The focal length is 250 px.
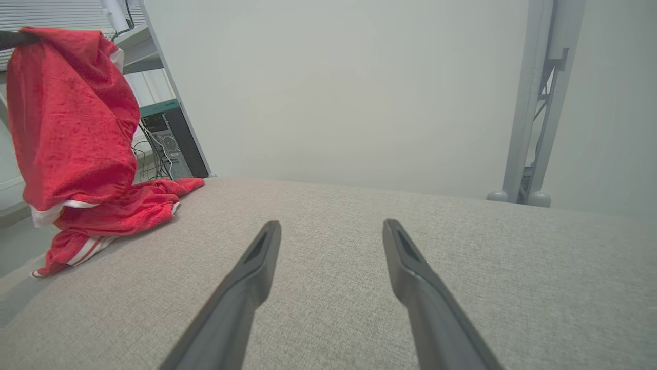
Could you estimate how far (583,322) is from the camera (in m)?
0.14

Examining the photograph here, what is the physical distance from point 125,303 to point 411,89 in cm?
54.6

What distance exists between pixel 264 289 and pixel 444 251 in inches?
7.08

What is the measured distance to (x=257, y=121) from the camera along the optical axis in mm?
736

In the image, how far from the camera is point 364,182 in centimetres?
66.0

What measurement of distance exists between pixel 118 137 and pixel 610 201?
799 mm

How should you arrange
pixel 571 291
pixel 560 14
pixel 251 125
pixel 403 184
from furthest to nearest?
1. pixel 251 125
2. pixel 403 184
3. pixel 560 14
4. pixel 571 291

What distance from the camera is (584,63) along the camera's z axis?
0.38m

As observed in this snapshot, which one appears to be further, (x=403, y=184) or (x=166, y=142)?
(x=166, y=142)

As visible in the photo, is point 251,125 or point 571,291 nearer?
point 571,291

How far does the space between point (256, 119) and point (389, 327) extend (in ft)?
2.25

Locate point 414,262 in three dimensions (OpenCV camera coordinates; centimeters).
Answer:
(2.8, 2.5, 8.0)

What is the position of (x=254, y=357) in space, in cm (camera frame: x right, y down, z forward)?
(-4.5, 10.9, 15.5)

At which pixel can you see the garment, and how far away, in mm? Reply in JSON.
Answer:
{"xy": [72, 129], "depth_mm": 283}

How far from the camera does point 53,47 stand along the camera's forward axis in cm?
28.2

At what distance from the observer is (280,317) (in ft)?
0.58

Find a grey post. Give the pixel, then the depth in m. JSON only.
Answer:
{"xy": [533, 103], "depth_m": 0.434}

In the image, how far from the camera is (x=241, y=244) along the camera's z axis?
0.27 m

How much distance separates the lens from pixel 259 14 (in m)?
0.58
